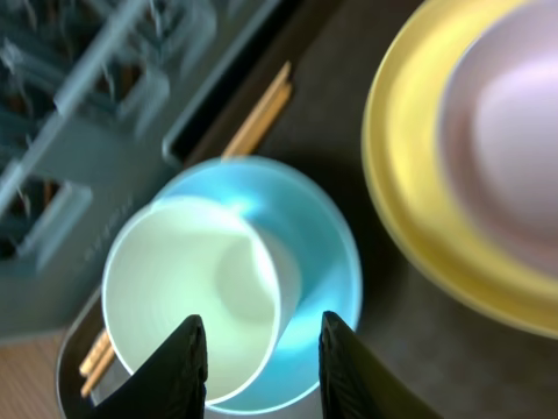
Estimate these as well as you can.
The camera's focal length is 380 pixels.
Prompt: If a marble started at the cup at 194,263 and rolled straight toward the left edge of the photo, would it cross the photo's centre line?
Response: no

Prompt: Turning the photo upside down by spinning it 180 degrees, on which side would the plate at 541,304 appear, left or right?
Response: left

Prompt: To centre the plate at 541,304 in the next shot, should the wrist yaw right or left?
Response: right

